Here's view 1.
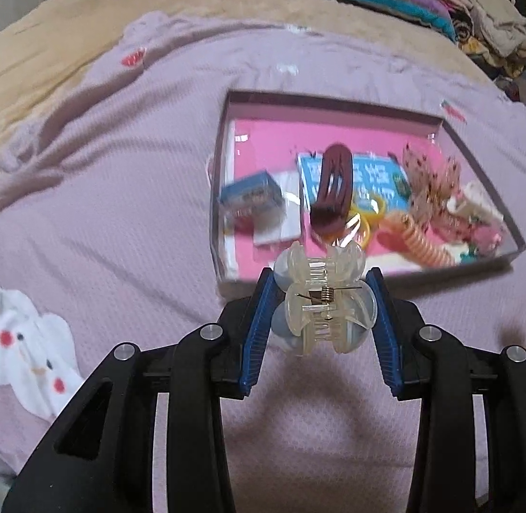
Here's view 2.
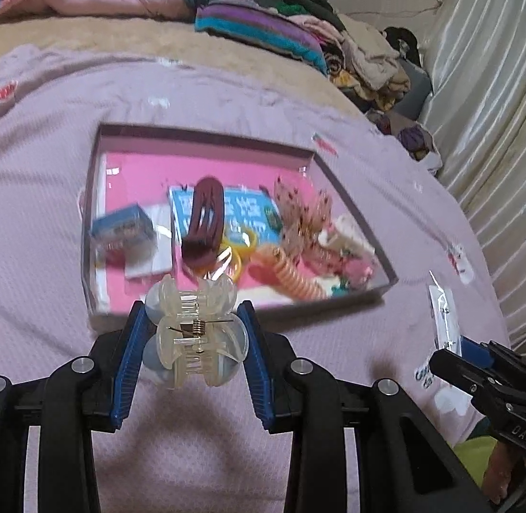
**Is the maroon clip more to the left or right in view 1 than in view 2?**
right

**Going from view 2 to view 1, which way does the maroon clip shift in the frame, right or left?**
right

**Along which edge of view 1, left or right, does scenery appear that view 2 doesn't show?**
left

